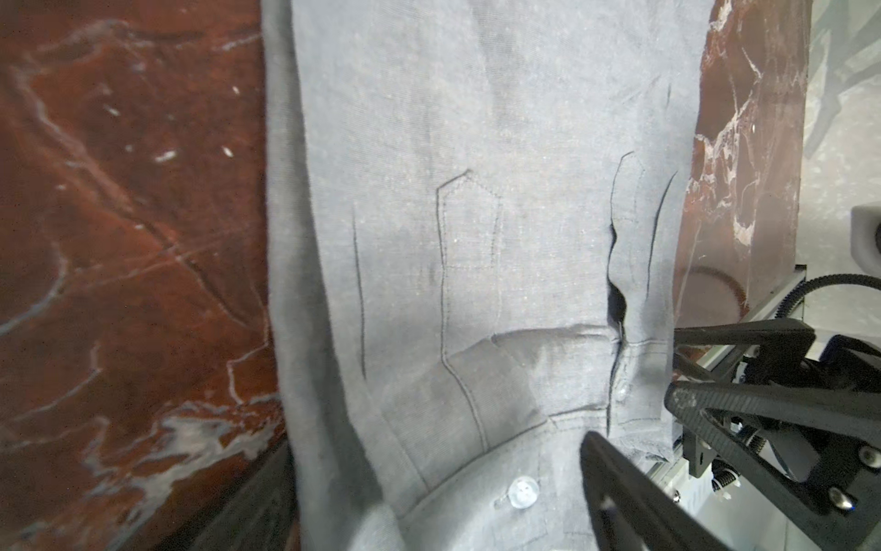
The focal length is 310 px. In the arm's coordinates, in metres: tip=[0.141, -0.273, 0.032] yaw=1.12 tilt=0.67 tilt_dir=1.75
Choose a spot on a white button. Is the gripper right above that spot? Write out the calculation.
White button: pixel (524, 486)
Where the gripper would land: (424, 441)
Offset right in the picture: about 0.039 m
Offset up in the picture: about -0.026 m
Picture right, in the arm's axes = (cos(yaw), sin(yaw)) = (cos(1.12), sin(1.12)) = (0.436, 0.900)
Picture up, in the arm's axes = (-sin(yaw), cos(yaw)) = (-0.900, 0.436)
Move = offset right * picture right + offset up * picture up = 0.039 * (0.436, 0.900) + (-0.026) * (-0.900, 0.436) = (0.040, 0.024) m
Goal = tip + move = (0.141, -0.273) + (0.040, 0.024) = (0.181, -0.249) m
Length of the move = sqrt(0.040^2 + 0.024^2) = 0.047 m
Lined up (within 0.02 m)? 0.047 >= 0.02, so no
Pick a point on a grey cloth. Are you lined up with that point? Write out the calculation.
Grey cloth: pixel (478, 134)
Where the gripper would land: (424, 441)
Offset right in the picture: about 0.024 m
Offset up in the picture: about 0.095 m
Picture right, in the arm's axes = (cos(yaw), sin(yaw)) = (cos(1.12), sin(1.12)) = (0.436, 0.900)
Picture up, in the arm's axes = (-sin(yaw), cos(yaw)) = (-0.900, 0.436)
Move = offset right * picture right + offset up * picture up = 0.024 * (0.436, 0.900) + 0.095 * (-0.900, 0.436) = (-0.075, 0.063) m
Goal = tip + move = (0.141, -0.273) + (-0.075, 0.063) = (0.066, -0.210) m
Length of the move = sqrt((-0.075)^2 + 0.063^2) = 0.098 m
Lined up (within 0.02 m)? 0.098 >= 0.02, so no
